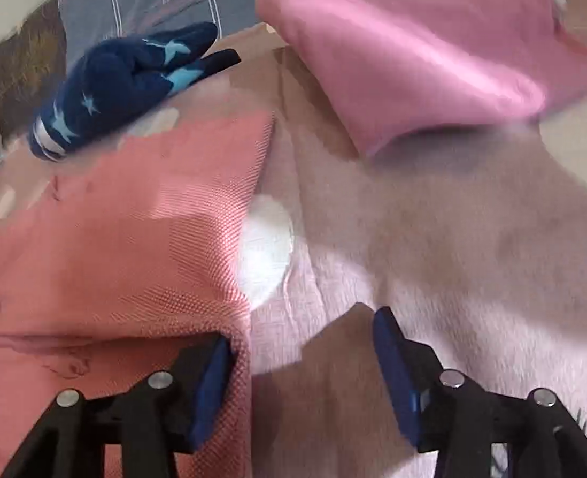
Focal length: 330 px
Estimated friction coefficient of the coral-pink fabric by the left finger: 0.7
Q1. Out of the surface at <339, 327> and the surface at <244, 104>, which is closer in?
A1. the surface at <339, 327>

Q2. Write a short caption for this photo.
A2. Robot gripper reaching over folded laundry

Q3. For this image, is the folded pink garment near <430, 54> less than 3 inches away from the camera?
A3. no

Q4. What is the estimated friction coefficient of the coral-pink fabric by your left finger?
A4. 0.7

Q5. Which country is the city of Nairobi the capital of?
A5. Nairobi is the capital of Kenya.

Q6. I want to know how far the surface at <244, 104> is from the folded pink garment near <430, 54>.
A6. ~6 inches

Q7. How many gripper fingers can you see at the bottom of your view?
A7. Two gripper fingers are visible.

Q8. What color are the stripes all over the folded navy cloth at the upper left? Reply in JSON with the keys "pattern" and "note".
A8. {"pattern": "stars", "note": "The navy cloth isn't striped all over; it has light blue stars on it."}

